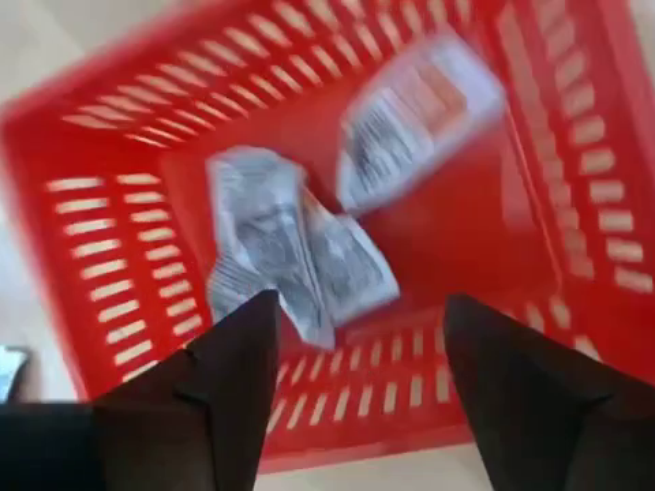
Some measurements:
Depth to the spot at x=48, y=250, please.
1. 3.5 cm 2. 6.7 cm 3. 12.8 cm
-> 3. 12.8 cm
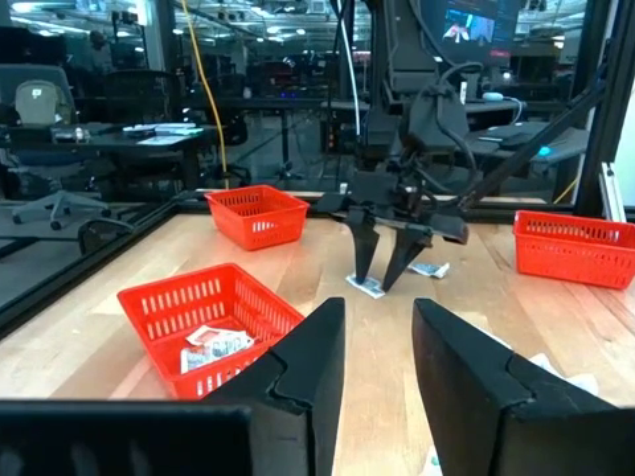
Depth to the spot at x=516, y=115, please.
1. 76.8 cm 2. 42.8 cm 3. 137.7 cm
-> 3. 137.7 cm
